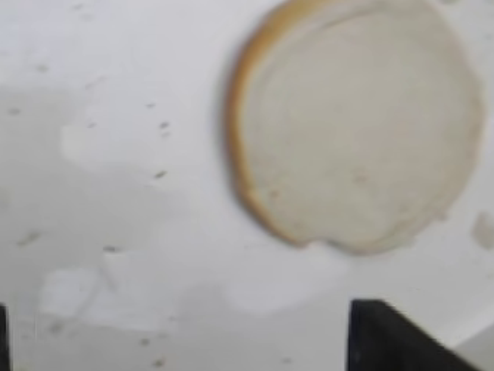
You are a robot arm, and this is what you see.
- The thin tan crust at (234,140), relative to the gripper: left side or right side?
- right
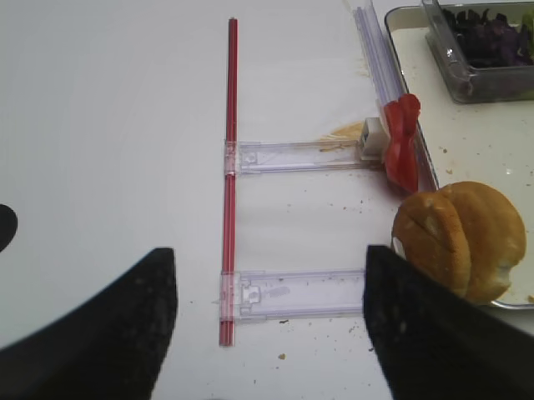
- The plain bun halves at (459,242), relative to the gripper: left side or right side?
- right
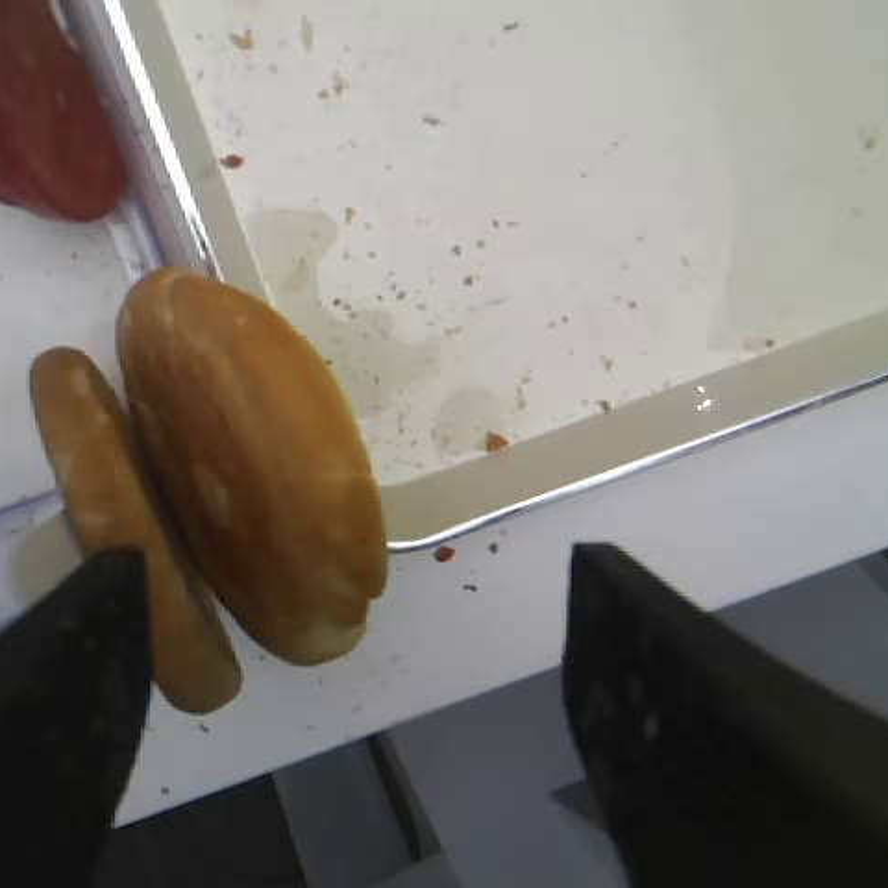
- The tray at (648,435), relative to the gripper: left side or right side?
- right
